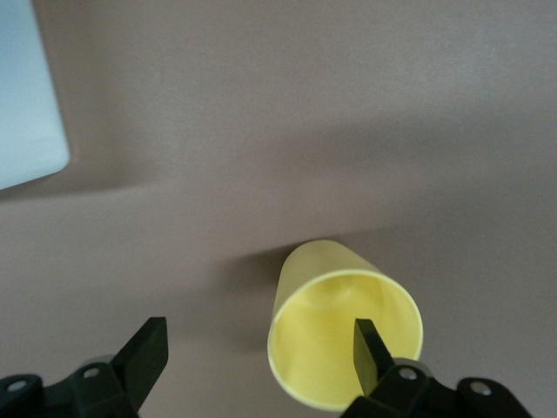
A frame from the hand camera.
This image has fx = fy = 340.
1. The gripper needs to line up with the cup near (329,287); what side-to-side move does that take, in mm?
Right by 45 mm
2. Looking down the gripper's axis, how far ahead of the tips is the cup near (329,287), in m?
0.079 m
